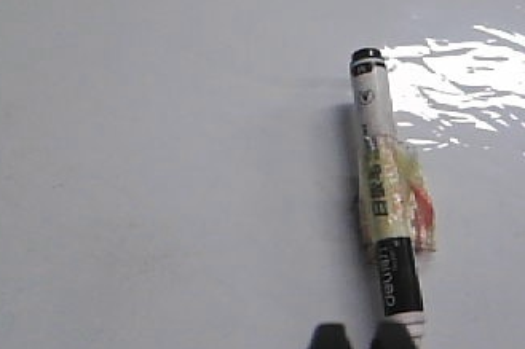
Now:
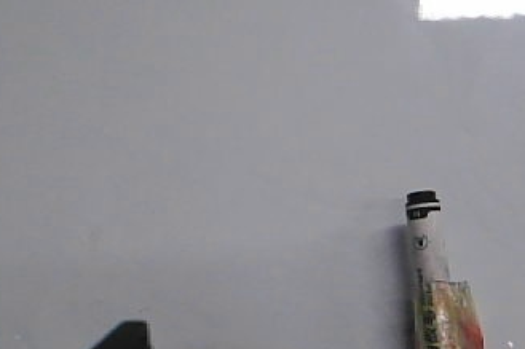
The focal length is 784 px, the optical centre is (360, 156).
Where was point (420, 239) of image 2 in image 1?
[365, 94]
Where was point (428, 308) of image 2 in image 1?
[374, 162]
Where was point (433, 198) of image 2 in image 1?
[378, 55]
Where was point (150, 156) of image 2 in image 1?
[76, 34]
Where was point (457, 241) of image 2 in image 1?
[405, 118]
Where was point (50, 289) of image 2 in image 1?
out of view
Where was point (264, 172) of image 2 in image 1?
[199, 51]
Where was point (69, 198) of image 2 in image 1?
out of view
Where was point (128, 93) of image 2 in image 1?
out of view
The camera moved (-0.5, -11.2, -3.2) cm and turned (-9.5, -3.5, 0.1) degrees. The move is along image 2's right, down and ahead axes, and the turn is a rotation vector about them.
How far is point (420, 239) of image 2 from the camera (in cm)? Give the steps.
Match in image 1: (365, 94)
Lens distortion: small
Corrected for the turn = (365, 94) rotated by (9.5, 3.5, -0.1) degrees = (414, -40)
Disparity in y = -40 - 239 = -279 px
Pixels from centre = -40 - 156 = -196 px
Depth = (focal length · move down - pixels from centre · move ahead) / disparity = (784 · (-11.2) - (-196) · (-3.2)) / (-279) = (-8780.8 - 627.2) / (-279) = -9408 / (-279) = 33.7 cm
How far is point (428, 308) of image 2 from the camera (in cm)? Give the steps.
Match in image 1: (374, 162)
Lens distortion: small
Corrected for the turn = (374, 162) rotated by (9.5, 3.5, -0.1) degrees = (423, 31)
Disparity in y = 31 - 308 = -277 px
Pixels from centre = 31 - 156 = -125 px
Depth = (focal length · move down - pixels from centre · move ahead) / disparity = (784 · (-11.2) - (-125) · (-3.2)) / (-277) = (-8780.8 - 400) / (-277) = -9180.8 / (-277) = 33.1 cm
